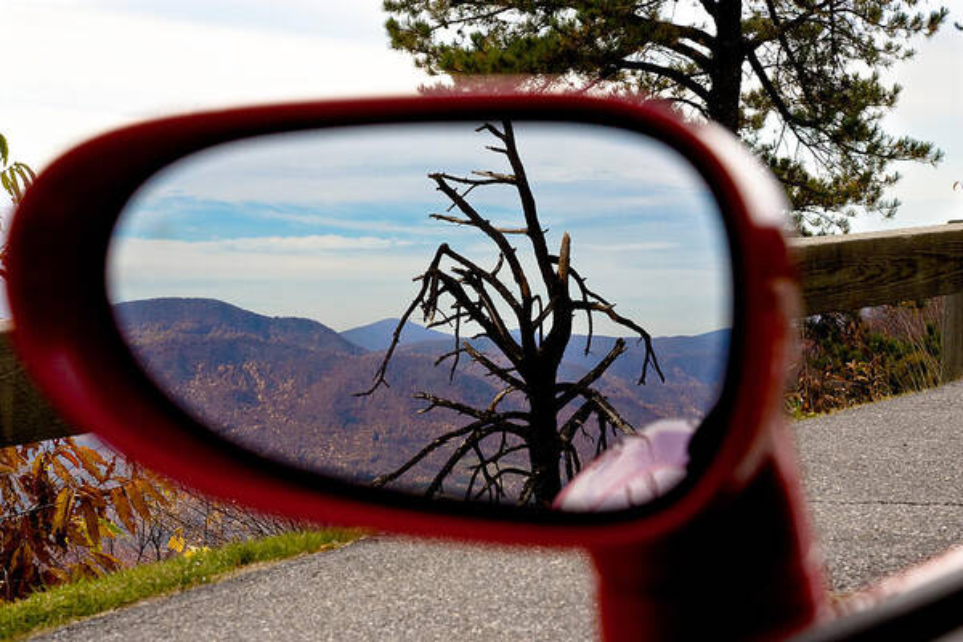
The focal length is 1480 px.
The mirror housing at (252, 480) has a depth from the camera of 43.3 centimetres.
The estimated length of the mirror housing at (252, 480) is 22.0 centimetres.
